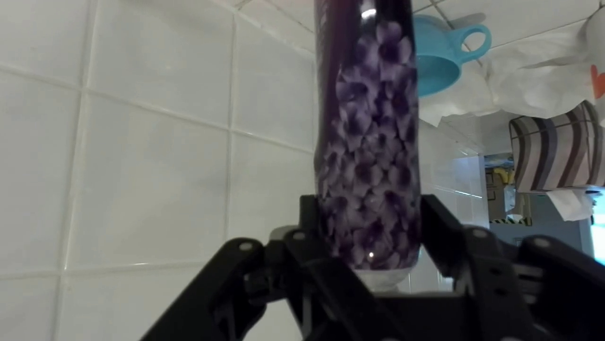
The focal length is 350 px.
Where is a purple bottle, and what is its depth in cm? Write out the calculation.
Pixel: (366, 150)
Edge pixels: (317, 146), (417, 143)
Span in the image = √((417 − 317)² + (146 − 143)²) = 100 px
Real span ≈ 4.3 cm
Distance from the camera = focal length × real span / span in the image = 350 × 4.3 / 100 = 15.1 cm
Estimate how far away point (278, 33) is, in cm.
34.4
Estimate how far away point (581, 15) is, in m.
0.310
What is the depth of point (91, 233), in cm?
21.2
